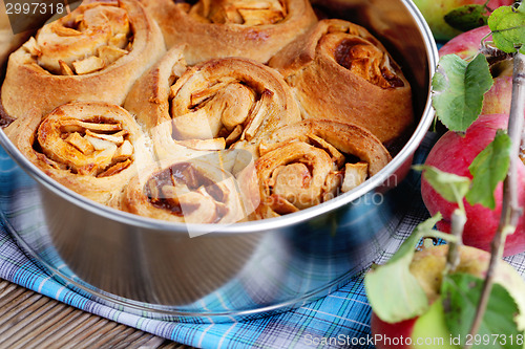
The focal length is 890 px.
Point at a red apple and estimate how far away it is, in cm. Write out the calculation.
Pixel: (499, 72)
Edges: (462, 34), (509, 110)
Size in the image = √((509 - 462)² + (110 - 34)²) = 89 px
Physical size ≈ 5.1 cm
Distance from the camera = focal length × physical size / size in the image = 890 × 5.1 / 89 = 51.0 cm
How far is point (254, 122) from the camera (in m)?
0.498
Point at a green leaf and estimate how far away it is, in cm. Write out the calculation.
Pixel: (399, 281)
Edges: (384, 321), (438, 214)
Size in the image = √((438 - 384)² + (321 - 214)²) = 120 px
Physical size ≈ 5.2 cm
Distance from the camera = focal length × physical size / size in the image = 890 × 5.2 / 120 = 38.6 cm
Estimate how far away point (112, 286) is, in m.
0.460
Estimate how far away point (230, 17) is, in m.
0.567
